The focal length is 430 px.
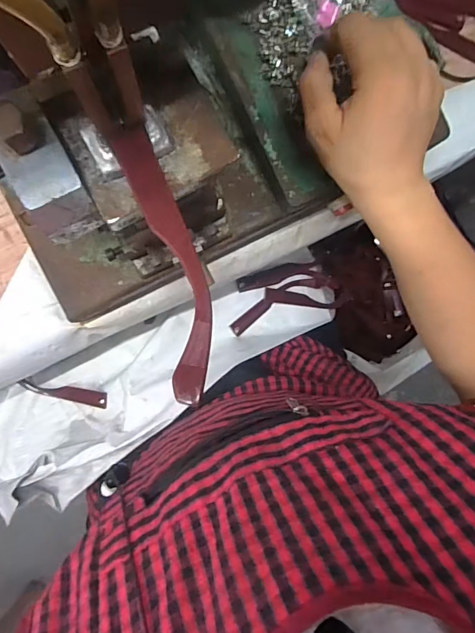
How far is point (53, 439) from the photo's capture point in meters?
0.55

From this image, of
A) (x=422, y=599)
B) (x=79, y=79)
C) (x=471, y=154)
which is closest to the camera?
(x=79, y=79)

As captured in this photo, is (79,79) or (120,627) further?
(120,627)

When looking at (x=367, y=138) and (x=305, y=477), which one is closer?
(x=305, y=477)

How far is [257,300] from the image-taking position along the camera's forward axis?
1.916ft

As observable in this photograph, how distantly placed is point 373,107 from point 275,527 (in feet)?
0.86

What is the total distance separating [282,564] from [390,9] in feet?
1.42

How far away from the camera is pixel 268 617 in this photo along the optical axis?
0.19 m

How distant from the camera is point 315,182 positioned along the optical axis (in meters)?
0.36

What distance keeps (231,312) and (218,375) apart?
10.7cm

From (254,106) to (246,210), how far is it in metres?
0.08

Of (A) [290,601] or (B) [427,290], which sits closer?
(A) [290,601]

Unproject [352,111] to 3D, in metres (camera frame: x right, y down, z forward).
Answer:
(0.078, -0.138, 0.287)

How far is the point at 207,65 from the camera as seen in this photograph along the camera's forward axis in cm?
38.3

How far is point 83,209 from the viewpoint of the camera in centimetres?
22.6

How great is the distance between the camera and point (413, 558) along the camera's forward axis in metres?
0.20

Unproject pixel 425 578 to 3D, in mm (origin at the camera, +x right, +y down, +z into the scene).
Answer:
(86, 120, 194)

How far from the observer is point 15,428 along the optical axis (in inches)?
21.57

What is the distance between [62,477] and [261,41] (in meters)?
0.50

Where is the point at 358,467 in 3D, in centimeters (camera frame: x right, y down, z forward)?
(7.2, 8.9, 25.2)

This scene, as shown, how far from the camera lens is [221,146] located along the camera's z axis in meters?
0.23

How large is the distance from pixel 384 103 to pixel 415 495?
0.776 ft

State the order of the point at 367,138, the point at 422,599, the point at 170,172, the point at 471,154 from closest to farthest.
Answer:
the point at 422,599 → the point at 170,172 → the point at 367,138 → the point at 471,154
